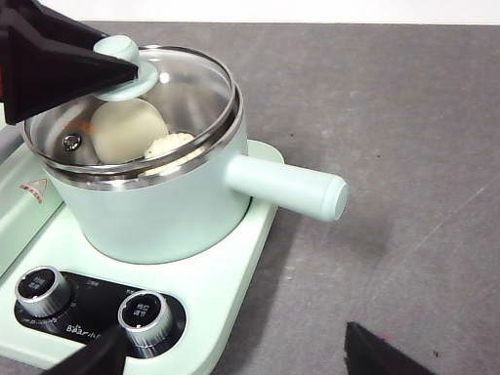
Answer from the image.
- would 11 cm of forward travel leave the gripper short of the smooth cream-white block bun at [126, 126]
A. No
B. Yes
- B
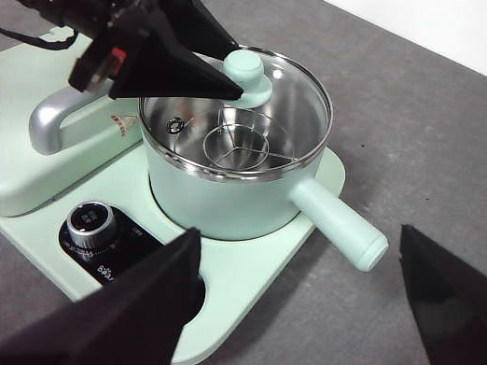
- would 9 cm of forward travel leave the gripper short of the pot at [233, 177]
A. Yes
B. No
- A
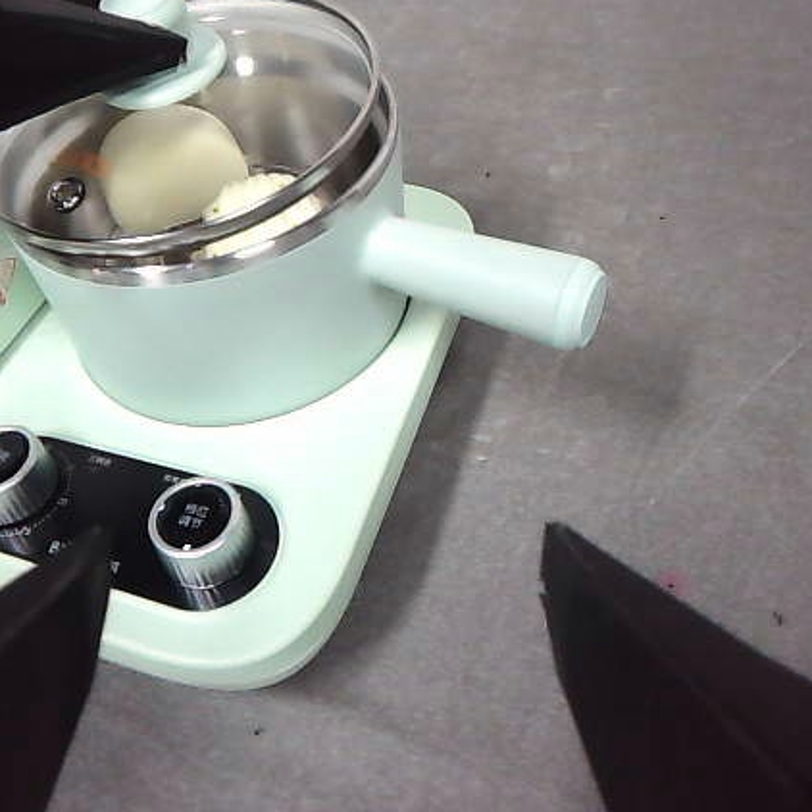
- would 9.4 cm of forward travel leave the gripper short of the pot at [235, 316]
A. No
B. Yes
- B
